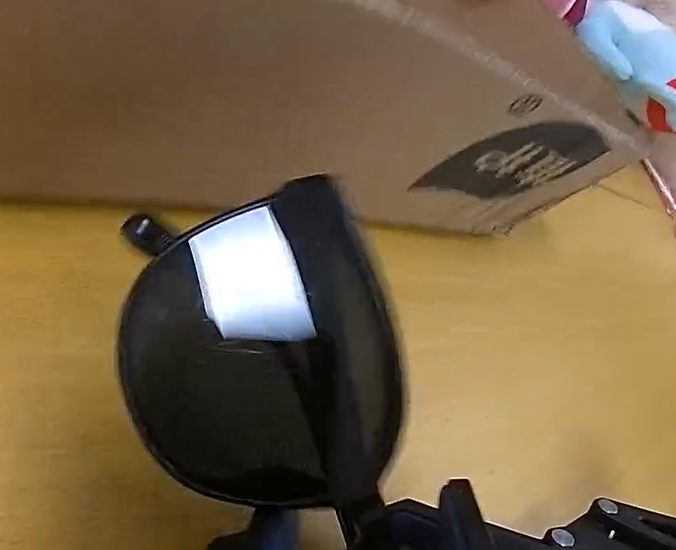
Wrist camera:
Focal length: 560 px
Input: hey which is further back, the spot at column 217, row 62 or the yellow wooden table at pixel column 528, row 352
Answer in a sentence.
Output: That would be the yellow wooden table at pixel column 528, row 352.
Input: Guess how far the spot at column 441, row 98 is from the lens. Round it. Answer in a sentence.
Output: It's about 14 cm away.
Input: I'd like the distance from the camera to the spot at column 600, row 486. Round it. Tell me briefly.
Output: Approximately 23 cm.
Input: distance camera the spot at column 166, row 392
Round it. Tell me briefly.
Output: About 9 cm.
Input: What's the range from the camera to the spot at column 33, row 394? Round it. Tell me briefly.
Output: Approximately 11 cm.
Input: What's the z-distance of the spot at column 366, row 374 from the camera? Round it. Tell me briefly.
Output: 10 cm from the camera.
